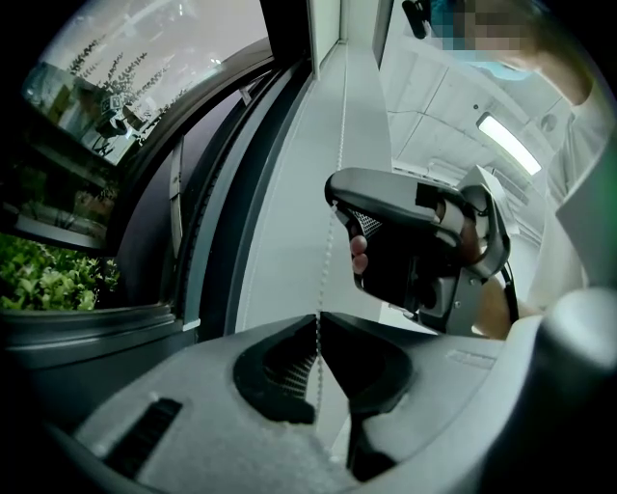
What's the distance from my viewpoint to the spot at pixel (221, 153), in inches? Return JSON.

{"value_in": 7.1}

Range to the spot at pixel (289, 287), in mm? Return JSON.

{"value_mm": 219}

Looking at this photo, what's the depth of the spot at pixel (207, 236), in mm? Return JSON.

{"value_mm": 178}

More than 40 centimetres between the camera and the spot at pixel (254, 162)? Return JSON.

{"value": false}

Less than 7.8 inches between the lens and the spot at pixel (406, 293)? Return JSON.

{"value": true}

